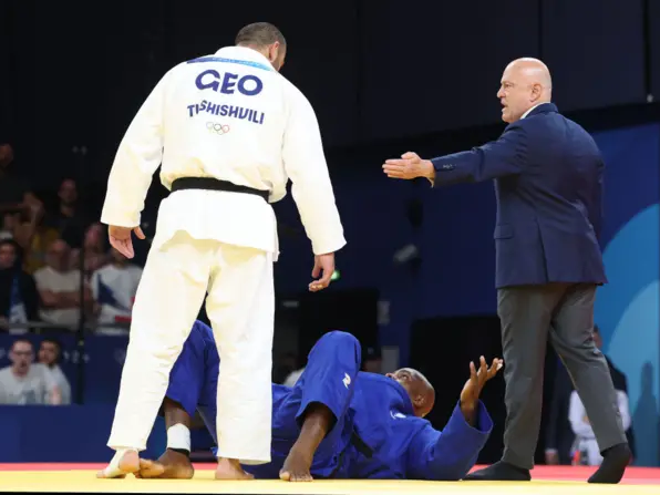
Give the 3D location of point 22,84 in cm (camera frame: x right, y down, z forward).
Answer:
(-240, -127, 1838)

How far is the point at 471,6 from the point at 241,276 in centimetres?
1070

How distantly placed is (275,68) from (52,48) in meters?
11.8

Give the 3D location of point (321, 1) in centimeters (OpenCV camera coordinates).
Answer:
(-6, -191, 1830)

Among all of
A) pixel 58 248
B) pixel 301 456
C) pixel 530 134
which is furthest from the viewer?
pixel 58 248

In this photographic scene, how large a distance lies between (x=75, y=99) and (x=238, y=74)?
39.5 feet

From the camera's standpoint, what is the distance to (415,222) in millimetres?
18529

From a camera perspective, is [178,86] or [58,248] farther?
[58,248]

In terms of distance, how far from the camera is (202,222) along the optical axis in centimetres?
638

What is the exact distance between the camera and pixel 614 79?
15.6 meters

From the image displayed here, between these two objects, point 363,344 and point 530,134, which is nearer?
point 530,134

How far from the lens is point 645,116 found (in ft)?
52.8

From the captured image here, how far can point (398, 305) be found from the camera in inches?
731

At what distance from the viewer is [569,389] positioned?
16.3 meters

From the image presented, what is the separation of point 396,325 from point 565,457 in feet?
9.38

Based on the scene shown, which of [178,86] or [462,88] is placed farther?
[462,88]

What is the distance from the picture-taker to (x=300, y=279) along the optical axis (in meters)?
19.1

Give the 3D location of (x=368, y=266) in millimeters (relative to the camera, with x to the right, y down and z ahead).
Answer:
(307, 151, 18890)

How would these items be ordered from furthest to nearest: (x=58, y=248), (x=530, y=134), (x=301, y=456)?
1. (x=58, y=248)
2. (x=530, y=134)
3. (x=301, y=456)

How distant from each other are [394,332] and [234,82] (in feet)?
39.5

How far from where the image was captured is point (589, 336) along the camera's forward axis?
7.26 metres

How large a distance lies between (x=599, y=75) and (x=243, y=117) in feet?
31.3

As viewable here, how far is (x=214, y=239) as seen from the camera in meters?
6.41
